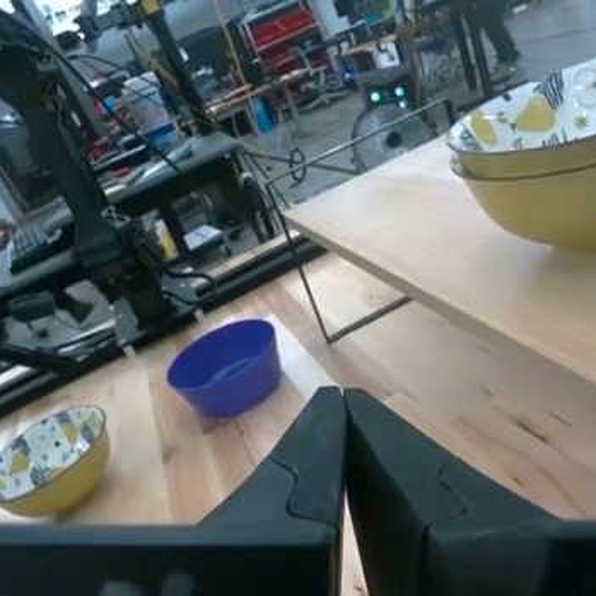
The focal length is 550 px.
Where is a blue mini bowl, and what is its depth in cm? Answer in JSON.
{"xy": [222, 357], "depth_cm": 61.9}
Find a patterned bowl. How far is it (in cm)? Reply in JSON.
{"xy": [590, 207], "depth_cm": 21.5}
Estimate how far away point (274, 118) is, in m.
4.115
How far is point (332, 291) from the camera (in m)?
0.707
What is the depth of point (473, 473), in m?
0.070
